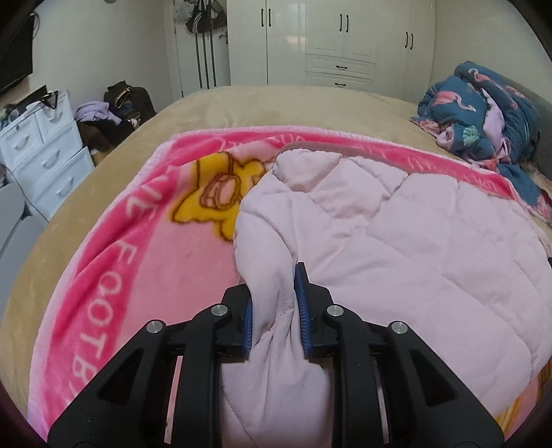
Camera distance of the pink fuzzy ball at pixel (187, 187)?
Not in this picture.

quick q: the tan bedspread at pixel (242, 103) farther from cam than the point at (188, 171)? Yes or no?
Yes.

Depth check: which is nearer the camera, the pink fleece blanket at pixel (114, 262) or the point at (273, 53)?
The pink fleece blanket at pixel (114, 262).

